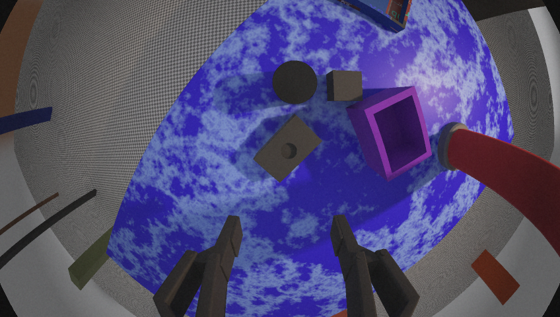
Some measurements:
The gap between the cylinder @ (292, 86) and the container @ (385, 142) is 0.054 metres.
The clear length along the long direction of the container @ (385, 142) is 0.076 metres.
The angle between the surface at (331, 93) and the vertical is 2°.
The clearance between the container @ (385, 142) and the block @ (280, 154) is 0.052 metres.
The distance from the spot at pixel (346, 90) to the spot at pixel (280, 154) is 0.111 metres.
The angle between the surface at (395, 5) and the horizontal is 0°.
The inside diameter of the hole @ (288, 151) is 0.020 metres.
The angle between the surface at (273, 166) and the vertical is 90°.
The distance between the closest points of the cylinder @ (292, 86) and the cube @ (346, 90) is 0.023 metres.
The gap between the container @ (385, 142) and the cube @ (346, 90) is 0.004 metres.
